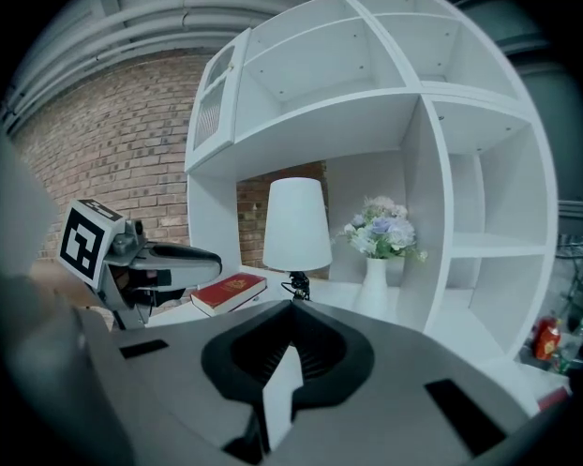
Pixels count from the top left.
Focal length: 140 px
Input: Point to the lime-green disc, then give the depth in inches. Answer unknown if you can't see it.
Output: unknown
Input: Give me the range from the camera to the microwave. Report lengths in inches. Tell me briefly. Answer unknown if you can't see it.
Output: unknown
